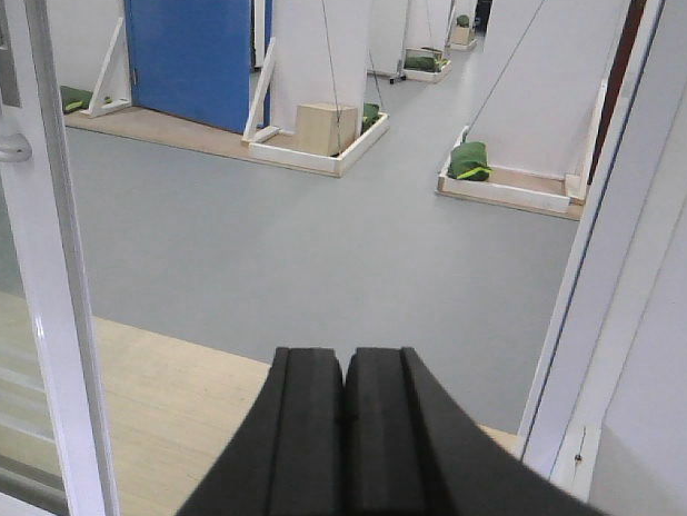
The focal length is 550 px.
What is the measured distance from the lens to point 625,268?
0.495 m

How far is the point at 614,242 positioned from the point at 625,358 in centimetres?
12.6

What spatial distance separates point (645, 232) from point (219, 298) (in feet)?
4.776

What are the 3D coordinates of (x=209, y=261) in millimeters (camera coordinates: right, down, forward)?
(-480, 14, 1967)

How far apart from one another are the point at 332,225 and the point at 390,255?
32.5cm

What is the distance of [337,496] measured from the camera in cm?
7.2

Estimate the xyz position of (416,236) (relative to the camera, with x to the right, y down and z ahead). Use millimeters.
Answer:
(302, -91, 2297)

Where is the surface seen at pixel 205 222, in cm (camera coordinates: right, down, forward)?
(-56.6, -14.3, 224.4)

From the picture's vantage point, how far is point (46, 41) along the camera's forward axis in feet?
1.943

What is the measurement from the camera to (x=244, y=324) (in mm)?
1654

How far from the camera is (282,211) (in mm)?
2394

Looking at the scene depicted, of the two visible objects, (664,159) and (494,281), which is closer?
(664,159)

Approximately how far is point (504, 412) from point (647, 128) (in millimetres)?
1129

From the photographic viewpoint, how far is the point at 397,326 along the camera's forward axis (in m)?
1.724

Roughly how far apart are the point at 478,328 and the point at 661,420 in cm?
121.1

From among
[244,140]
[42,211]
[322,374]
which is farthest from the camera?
[244,140]

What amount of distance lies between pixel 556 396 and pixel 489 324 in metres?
1.242

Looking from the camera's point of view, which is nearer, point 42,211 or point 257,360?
point 42,211

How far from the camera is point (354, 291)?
187.8cm

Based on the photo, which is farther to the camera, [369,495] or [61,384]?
[61,384]

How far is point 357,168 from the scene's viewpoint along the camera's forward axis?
9.788 feet

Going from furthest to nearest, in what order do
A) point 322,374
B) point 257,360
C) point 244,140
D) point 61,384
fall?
point 244,140 → point 257,360 → point 61,384 → point 322,374

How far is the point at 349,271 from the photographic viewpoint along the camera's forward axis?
1.993 meters
